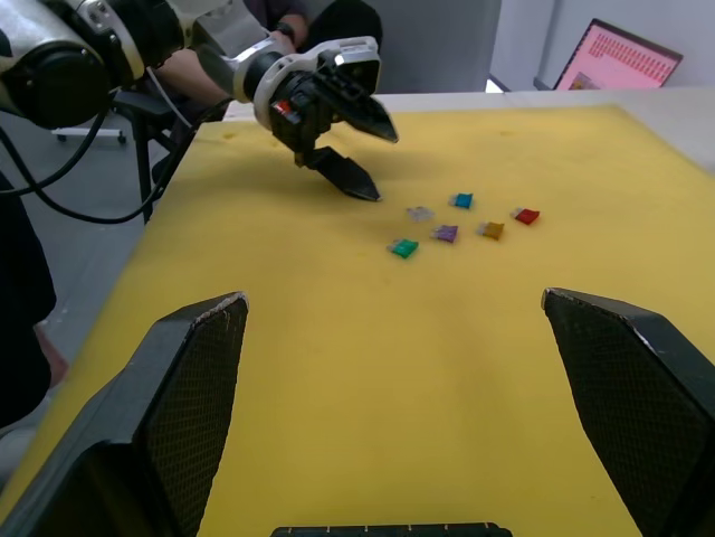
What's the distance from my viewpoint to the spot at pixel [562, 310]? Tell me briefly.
About 3.8 inches.
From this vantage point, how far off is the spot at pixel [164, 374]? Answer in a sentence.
I'd estimate 2.5 inches.
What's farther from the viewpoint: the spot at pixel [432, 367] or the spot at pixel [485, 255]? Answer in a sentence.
The spot at pixel [485, 255] is further away.
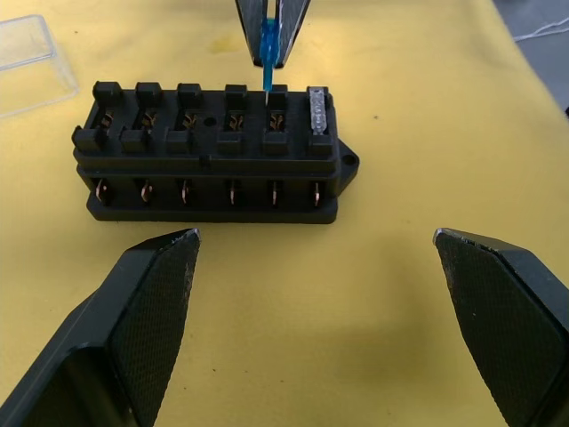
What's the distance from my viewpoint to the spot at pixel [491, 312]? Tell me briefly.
About 2.9 inches.
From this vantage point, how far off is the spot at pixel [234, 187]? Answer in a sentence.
I'd estimate 4.4 inches.
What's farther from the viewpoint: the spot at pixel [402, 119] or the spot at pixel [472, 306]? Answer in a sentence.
The spot at pixel [402, 119] is further away.
